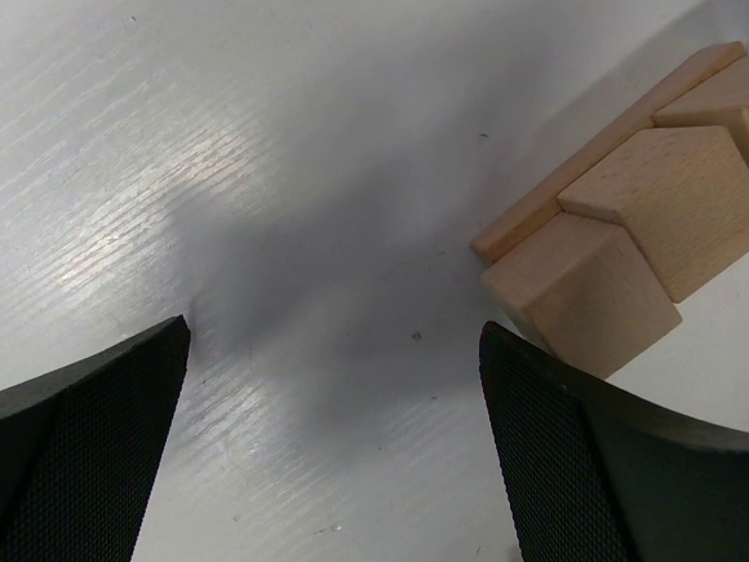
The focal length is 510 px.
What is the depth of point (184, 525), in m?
0.169
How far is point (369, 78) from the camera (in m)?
0.142
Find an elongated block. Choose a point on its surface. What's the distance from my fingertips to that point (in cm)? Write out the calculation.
Where the fingertips would meet: at (330, 328), depth ~ 14.9 cm
Elongated block: at (577, 287), depth ~ 11.5 cm
Forward = object depth - fingertip depth = 11.5 - 14.9 = -3.4 cm
Right of the fingertips ~ 5.8 cm
Down from the fingertips ~ -1.3 cm
Total distance = sqrt(forward**2 + right**2 + down**2) = sqrt((-3.4)**2 + 5.8**2 + (-1.3)**2) = 6.8 cm
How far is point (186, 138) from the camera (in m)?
0.142
